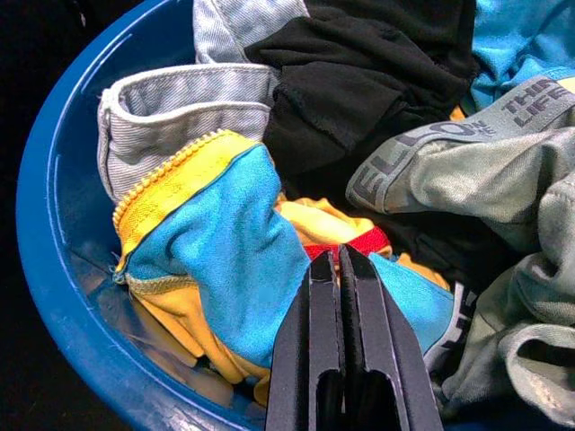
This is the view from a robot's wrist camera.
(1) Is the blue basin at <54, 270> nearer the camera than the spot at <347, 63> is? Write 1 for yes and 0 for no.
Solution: 1
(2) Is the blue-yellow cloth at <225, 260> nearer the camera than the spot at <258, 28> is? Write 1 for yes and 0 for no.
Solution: 1
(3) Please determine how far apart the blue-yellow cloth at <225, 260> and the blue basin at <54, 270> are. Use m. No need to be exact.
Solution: Straight line: 0.06 metres.
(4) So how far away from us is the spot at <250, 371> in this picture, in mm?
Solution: Close to 148 millimetres.
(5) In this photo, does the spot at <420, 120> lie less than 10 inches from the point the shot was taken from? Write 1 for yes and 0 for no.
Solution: 1
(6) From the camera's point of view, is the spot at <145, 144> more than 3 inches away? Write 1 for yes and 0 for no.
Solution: 1
